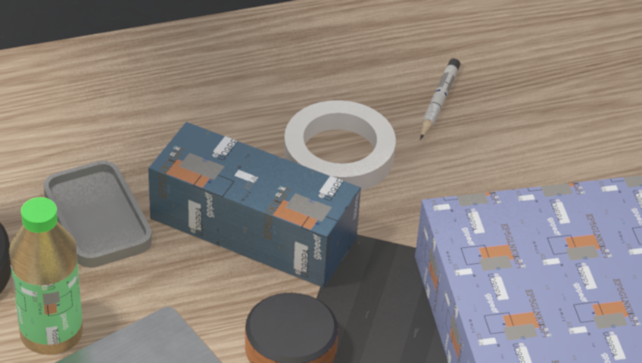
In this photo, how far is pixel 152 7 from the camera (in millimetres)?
3126

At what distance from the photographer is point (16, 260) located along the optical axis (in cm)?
150.7

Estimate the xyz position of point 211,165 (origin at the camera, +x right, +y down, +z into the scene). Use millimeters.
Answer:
(-105, -15, 1661)

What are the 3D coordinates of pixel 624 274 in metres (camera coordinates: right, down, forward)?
(0.276, 0.085, 1.572)

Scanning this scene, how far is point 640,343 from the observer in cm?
151.4

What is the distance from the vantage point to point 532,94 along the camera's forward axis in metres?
1.865

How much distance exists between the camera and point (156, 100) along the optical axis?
1.832 m

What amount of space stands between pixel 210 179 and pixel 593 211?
14.35 inches

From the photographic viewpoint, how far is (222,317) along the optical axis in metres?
1.623

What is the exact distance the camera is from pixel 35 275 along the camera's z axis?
4.937ft

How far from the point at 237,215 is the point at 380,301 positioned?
0.159 m

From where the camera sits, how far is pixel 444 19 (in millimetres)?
1949

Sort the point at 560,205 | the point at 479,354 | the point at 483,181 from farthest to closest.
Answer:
the point at 483,181
the point at 560,205
the point at 479,354

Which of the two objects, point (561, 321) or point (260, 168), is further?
point (260, 168)

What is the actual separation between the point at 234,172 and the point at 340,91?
242 mm

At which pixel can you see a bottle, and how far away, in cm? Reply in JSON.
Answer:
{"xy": [45, 280], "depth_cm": 151.0}

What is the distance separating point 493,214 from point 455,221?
0.126ft

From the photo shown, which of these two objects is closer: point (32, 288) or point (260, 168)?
point (32, 288)
